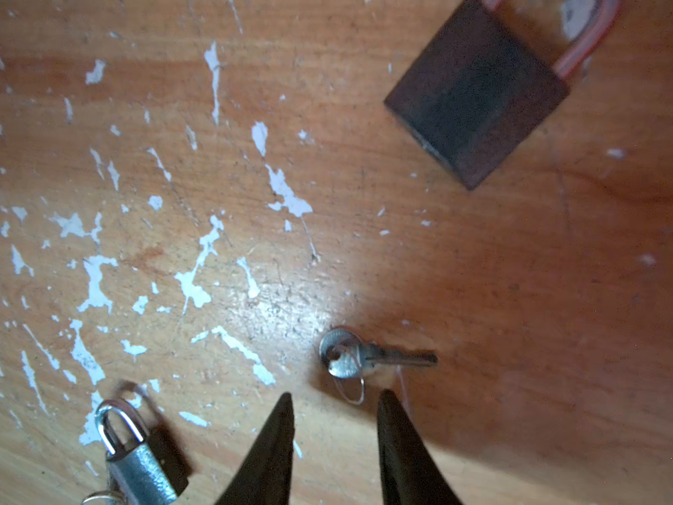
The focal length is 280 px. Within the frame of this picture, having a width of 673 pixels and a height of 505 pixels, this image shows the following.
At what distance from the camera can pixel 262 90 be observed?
90 mm

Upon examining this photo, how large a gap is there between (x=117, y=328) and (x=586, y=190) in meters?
0.182

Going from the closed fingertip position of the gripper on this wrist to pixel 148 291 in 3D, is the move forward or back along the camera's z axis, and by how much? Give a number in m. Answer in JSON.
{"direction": "forward", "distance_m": 0.026}

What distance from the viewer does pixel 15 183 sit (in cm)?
13.1

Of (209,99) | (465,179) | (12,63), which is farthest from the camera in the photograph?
(12,63)

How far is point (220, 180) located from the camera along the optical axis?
101 millimetres

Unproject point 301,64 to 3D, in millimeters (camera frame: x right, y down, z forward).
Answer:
(-11, -54, 85)

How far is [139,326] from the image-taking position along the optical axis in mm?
127

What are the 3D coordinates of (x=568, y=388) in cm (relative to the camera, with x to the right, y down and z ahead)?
(6.9, 3.7, 8.4)

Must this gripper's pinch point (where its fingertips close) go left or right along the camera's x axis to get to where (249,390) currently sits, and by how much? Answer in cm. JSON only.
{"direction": "left", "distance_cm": 3.5}

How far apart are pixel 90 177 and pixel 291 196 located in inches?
3.57

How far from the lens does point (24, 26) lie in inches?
4.37

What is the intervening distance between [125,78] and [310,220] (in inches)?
3.38

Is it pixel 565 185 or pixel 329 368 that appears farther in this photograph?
pixel 329 368

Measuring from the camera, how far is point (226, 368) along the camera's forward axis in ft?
0.388

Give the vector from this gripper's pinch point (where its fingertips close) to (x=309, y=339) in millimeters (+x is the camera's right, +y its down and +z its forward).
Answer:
(-9, -18, 9)

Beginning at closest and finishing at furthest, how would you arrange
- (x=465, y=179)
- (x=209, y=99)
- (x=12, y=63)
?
(x=465, y=179), (x=209, y=99), (x=12, y=63)

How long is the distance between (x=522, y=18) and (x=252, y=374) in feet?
0.450

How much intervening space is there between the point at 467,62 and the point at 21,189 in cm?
18.9

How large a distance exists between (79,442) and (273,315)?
0.147 metres

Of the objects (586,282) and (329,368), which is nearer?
(586,282)

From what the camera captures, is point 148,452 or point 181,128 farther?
point 148,452

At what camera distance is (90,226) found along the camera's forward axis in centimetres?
12.3

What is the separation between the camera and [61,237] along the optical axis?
0.425 feet

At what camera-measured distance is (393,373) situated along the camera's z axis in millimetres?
98

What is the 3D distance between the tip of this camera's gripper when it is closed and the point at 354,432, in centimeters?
2.1

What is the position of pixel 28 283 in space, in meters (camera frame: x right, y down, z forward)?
(-0.154, 0.014, 0.143)
